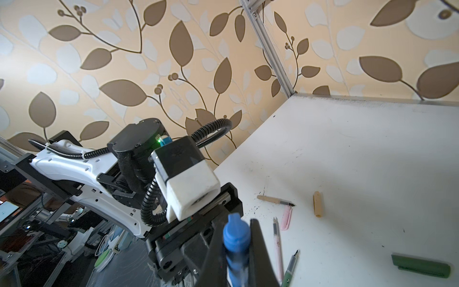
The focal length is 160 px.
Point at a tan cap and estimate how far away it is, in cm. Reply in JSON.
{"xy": [317, 203], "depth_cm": 37.4}
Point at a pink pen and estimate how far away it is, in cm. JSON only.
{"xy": [277, 245], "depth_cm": 37.0}
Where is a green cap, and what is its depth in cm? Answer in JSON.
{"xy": [421, 266], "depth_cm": 22.9}
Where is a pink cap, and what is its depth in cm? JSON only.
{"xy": [286, 218], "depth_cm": 39.7}
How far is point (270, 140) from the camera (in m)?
0.673
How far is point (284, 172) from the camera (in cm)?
50.9
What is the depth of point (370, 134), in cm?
42.6
